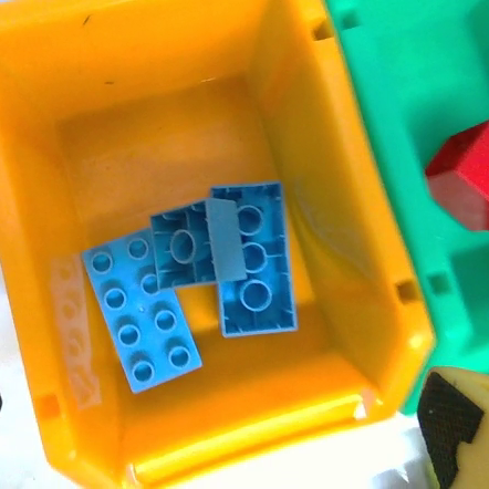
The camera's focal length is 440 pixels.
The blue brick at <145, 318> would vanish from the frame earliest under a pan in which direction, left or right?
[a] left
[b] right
[b] right
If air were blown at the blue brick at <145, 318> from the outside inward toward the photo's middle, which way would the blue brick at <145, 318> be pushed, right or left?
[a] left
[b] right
[b] right
